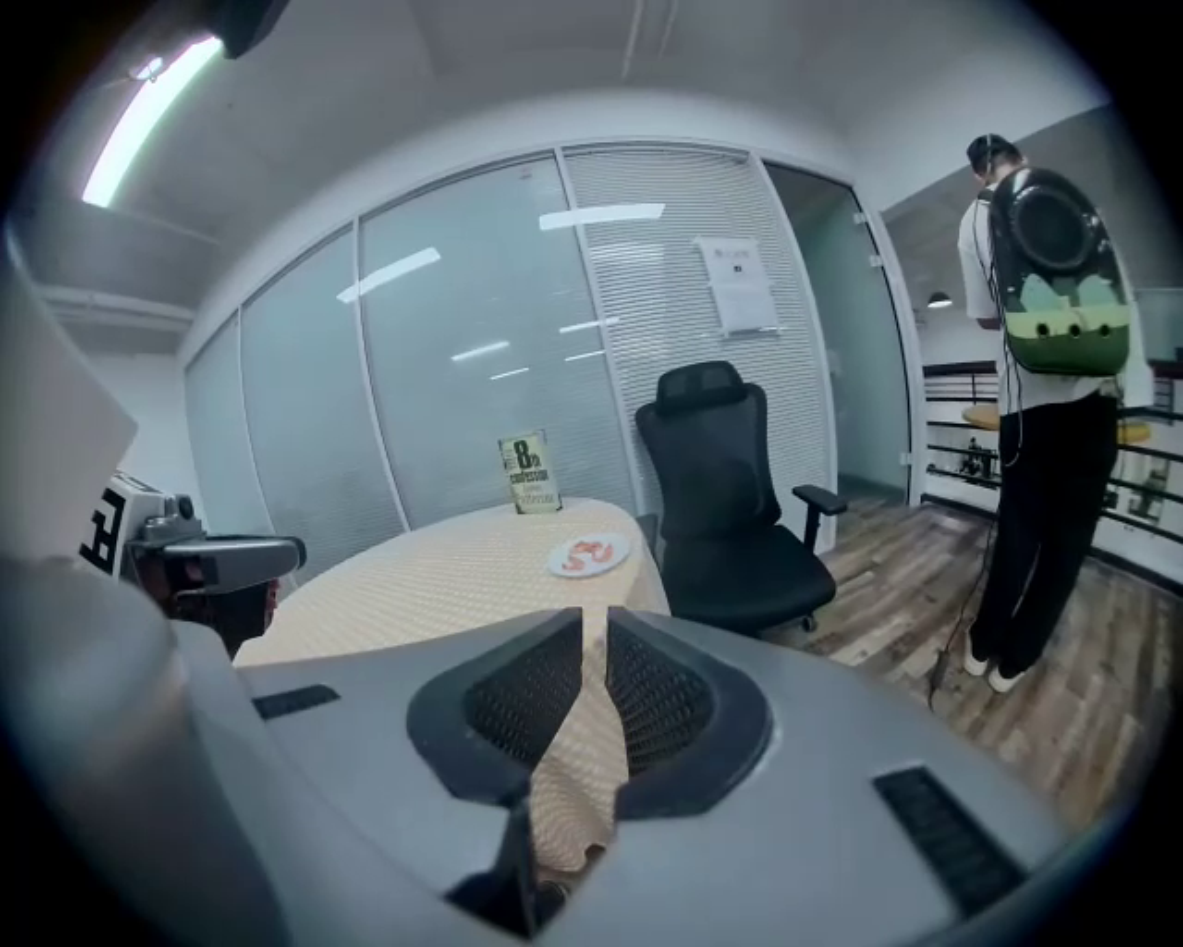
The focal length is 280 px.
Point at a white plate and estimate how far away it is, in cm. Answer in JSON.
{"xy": [585, 557], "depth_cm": 49.1}
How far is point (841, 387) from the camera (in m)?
1.543
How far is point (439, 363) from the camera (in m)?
1.078
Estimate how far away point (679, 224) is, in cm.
101.8
